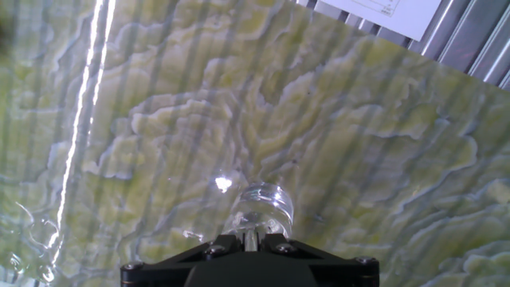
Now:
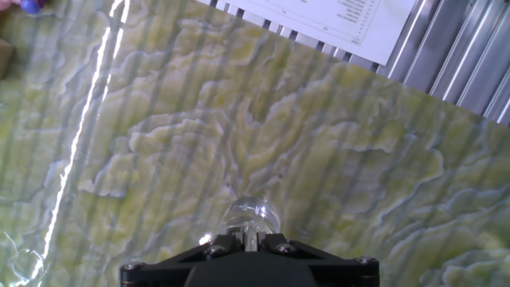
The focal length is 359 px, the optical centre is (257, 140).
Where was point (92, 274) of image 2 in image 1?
[104, 251]
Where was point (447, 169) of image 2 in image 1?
[481, 158]
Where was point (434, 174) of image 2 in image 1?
[465, 163]
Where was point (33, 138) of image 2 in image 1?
[30, 118]
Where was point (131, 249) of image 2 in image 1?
[142, 229]
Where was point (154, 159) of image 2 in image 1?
[160, 142]
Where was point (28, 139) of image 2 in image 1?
[25, 120]
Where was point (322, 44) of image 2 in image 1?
[346, 14]
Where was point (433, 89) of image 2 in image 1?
[474, 69]
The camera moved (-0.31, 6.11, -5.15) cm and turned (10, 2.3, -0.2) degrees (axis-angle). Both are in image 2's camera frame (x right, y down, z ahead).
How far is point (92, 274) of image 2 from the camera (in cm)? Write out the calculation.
In image 1: (104, 251)
Lens distortion: small
Without the rotation = (104, 251) rotated by (-10, -2.3, 0.2) degrees = (74, 327)
Parallax in y = 327 - 274 = 53 px
Pixels from centre = 327 - 140 = 187 px
Depth = (focal length * move down - pixels from centre * move ahead) / parallax = (359 * 6.11 - 187 * (-5.15)) / 53 = (2193.49 - (-963.05)) / 53 = 3156.54 / 53 = 59.6 cm
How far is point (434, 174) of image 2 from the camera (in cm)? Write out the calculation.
In image 1: (465, 163)
Lens distortion: small
Without the rotation = (465, 163) rotated by (-10, -2.3, 0.2) degrees = (451, 227)
Parallax in y = 227 - 174 = 53 px
Pixels from centre = 227 - 140 = 87 px
Depth = (focal length * move down - pixels from centre * move ahead) / parallax = (359 * 6.11 - 87 * (-5.15)) / 53 = (2193.49 - (-448.05)) / 53 = 2641.54 / 53 = 49.8 cm
